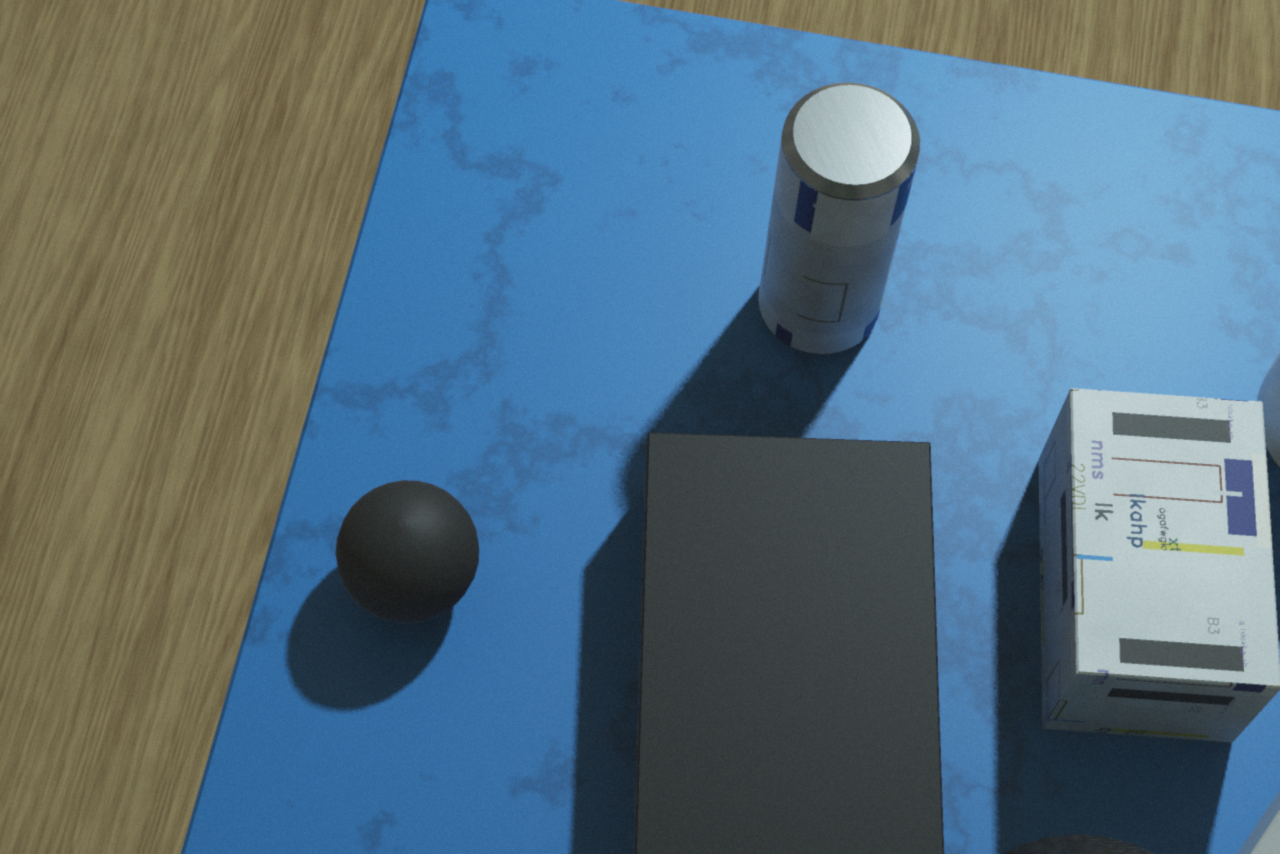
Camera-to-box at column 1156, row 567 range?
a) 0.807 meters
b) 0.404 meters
a) 0.807 meters
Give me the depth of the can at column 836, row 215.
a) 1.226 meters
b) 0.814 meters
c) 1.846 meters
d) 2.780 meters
b) 0.814 meters
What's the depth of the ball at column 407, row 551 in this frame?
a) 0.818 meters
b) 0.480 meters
a) 0.818 meters
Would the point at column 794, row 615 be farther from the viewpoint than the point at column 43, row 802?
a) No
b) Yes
a) No
